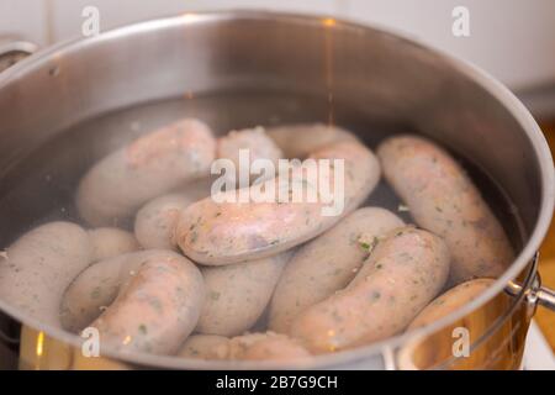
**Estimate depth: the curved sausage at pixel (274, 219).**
62 centimeters

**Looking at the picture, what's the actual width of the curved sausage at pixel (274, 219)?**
3 centimeters

